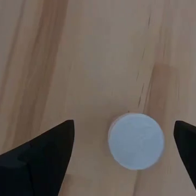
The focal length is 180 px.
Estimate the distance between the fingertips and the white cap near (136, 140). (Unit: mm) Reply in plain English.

Something like 14 mm.

